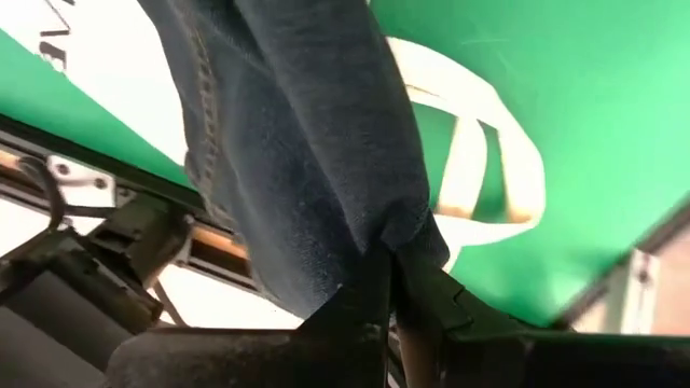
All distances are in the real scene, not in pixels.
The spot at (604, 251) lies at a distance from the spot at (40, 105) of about 45.6 centimetres.
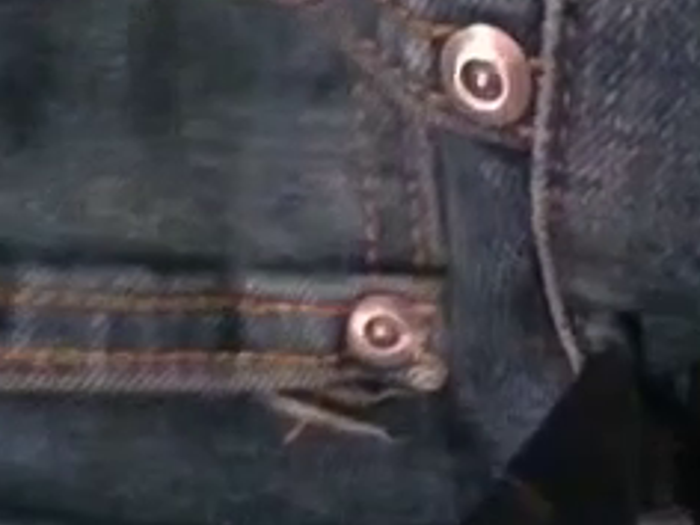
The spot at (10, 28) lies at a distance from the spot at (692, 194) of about 8.0 centimetres.
